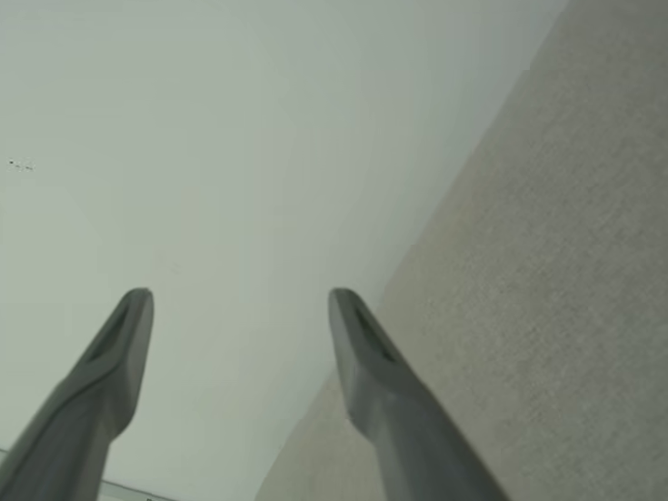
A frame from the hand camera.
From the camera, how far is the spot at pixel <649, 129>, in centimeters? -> Its depth is about 24.6 centimeters.
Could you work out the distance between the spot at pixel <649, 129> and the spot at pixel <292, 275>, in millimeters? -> That's roughly 510 millimeters.
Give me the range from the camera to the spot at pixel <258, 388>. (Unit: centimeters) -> 82.6 centimeters from the camera.
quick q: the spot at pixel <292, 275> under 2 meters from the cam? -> yes
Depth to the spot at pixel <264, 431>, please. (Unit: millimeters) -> Depth: 891 millimeters.
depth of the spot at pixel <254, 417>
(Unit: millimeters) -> 871 millimeters.
